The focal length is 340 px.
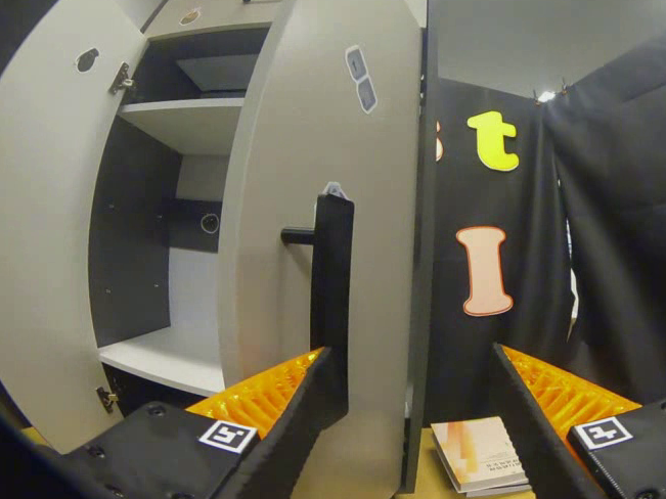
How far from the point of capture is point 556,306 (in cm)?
88.7

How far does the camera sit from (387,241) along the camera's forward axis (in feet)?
1.002

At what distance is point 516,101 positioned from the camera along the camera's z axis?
3.397 ft

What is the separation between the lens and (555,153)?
945 millimetres

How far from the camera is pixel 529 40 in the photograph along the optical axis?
950 millimetres

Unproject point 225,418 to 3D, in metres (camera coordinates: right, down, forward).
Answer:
(-0.041, 0.066, 0.094)

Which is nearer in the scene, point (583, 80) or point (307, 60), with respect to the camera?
point (307, 60)

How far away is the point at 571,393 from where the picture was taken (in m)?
0.084

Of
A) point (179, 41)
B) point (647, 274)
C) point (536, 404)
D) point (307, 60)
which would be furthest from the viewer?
point (647, 274)

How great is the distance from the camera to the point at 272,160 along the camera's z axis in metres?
0.168

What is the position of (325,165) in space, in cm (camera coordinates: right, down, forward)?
(-0.6, -6.4, 21.3)

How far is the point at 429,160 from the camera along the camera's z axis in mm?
368

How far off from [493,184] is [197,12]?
1027mm

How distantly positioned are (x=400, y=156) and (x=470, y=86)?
1059mm

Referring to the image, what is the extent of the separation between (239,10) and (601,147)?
1.055 meters

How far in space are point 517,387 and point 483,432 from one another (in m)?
0.717

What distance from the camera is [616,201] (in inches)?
25.35

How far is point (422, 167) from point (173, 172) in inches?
23.79

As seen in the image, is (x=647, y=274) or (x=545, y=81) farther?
(x=545, y=81)

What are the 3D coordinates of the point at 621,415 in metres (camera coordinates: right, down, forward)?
(0.078, 0.062, 0.055)

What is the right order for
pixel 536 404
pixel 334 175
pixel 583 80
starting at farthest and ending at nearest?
pixel 583 80 > pixel 334 175 > pixel 536 404

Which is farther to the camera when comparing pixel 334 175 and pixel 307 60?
pixel 334 175

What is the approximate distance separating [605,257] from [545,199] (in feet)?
1.098
